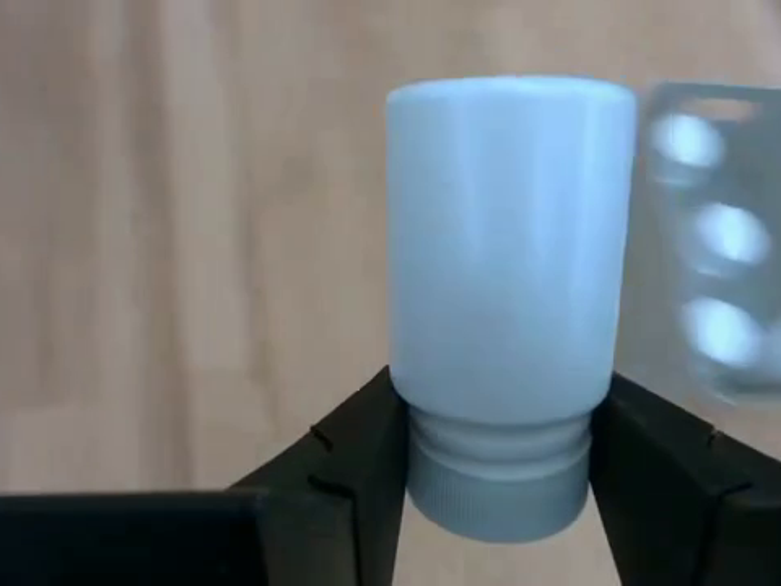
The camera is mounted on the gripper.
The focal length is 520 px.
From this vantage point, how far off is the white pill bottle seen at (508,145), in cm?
It's roughly 7 centimeters from the lens.
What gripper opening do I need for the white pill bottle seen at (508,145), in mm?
35 millimeters
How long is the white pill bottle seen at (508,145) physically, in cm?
7 centimeters end to end.
